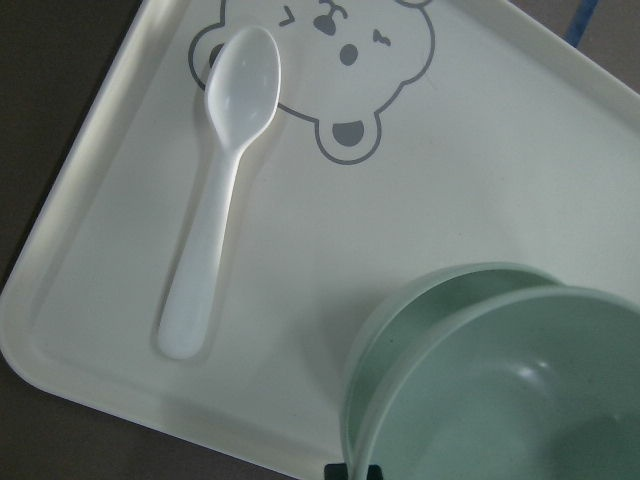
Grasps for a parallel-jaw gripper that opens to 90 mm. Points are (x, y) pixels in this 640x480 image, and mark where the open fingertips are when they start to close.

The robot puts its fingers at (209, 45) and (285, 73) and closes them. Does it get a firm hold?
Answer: No

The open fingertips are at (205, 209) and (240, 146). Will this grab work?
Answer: No

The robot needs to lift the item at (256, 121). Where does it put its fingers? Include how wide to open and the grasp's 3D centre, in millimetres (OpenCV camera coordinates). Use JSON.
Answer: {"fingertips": [[176, 189], [253, 207]], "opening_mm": 37, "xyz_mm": [-51, -21, 224]}

